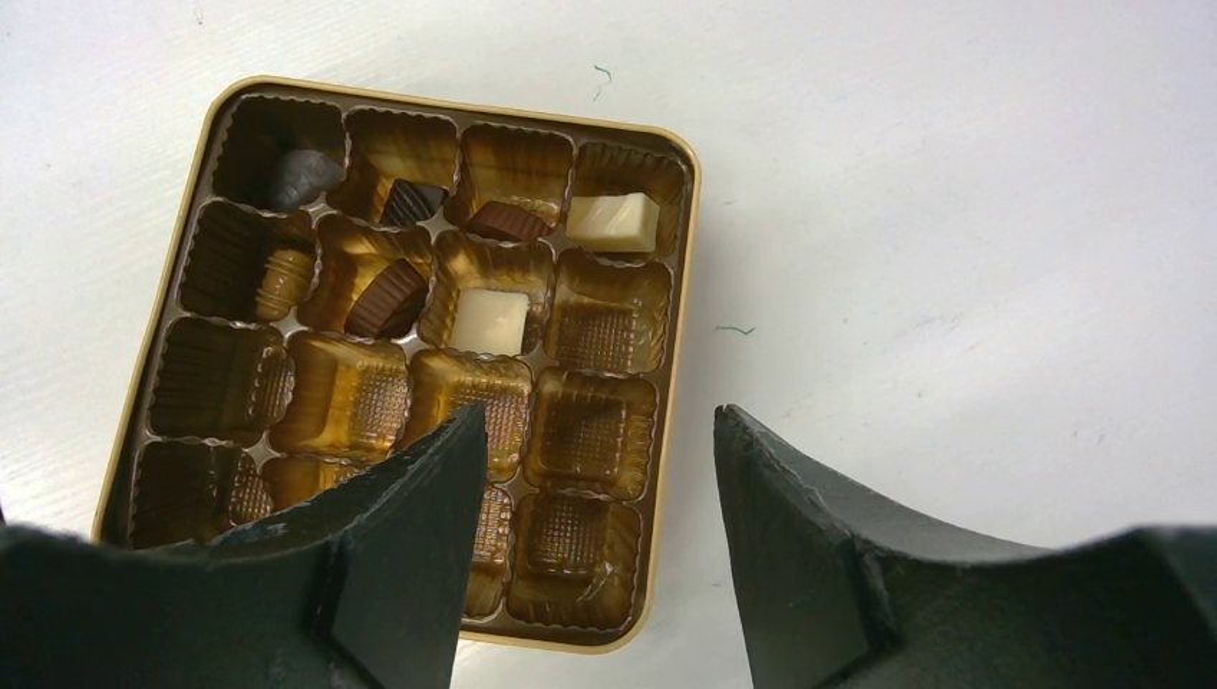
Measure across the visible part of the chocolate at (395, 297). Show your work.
Actual size ≈ 3.2 cm
Opposite edges: (365, 337), (417, 270)
Size in the image = √((417 - 365)² + (337 - 270)²) = 85 px
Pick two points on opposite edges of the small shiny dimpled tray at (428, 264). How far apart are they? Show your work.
Actual size ≈ 17.9 cm
Opposite edges: (150, 328), (672, 397)
Size in the image = √((672 - 150)² + (397 - 328)²) = 527 px
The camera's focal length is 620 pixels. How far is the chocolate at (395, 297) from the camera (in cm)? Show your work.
Depth = focal length × actual size / size in the image = 620 × 3.2 / 85 = 23.3 cm
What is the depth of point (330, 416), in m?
0.246
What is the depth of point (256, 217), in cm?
22.9
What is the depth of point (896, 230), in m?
0.279
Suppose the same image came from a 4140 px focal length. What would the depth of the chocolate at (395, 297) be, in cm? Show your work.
Depth = focal length × actual size / size in the image = 4140 × 3.2 / 85 = 155.9 cm
